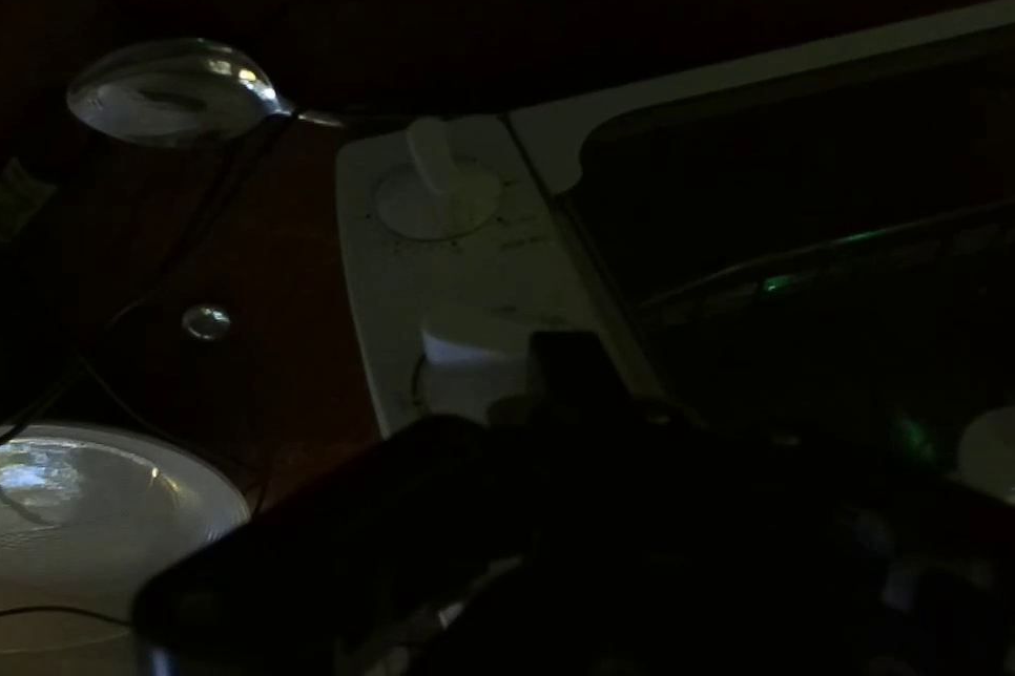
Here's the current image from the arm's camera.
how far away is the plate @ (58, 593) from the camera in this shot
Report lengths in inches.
about 17.3 inches
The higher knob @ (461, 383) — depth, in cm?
about 19.1 centimetres
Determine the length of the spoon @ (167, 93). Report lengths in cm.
about 6.4 centimetres
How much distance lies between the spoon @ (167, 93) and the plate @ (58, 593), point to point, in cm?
about 32.8 centimetres
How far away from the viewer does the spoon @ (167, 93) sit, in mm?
about 245 millimetres
